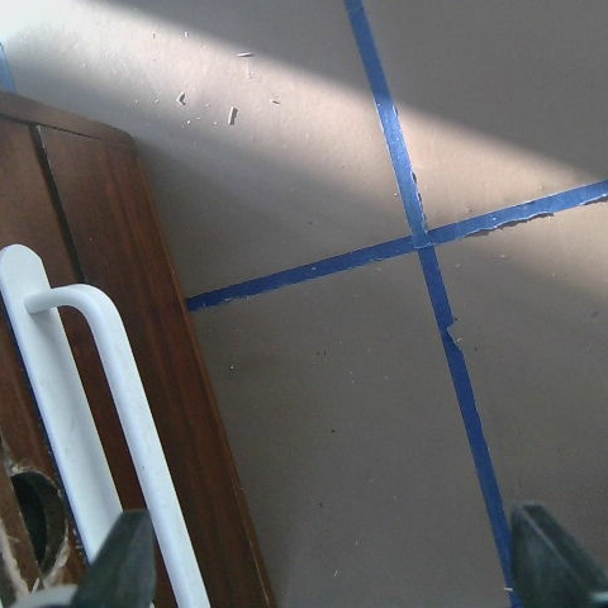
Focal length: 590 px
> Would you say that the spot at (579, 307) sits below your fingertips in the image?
No.
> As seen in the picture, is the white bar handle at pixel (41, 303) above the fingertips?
Yes.
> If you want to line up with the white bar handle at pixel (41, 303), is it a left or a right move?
Should be left.
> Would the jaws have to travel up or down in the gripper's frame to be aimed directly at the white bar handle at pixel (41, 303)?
It's up.
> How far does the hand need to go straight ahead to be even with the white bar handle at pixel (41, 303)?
7.1 centimetres forward.
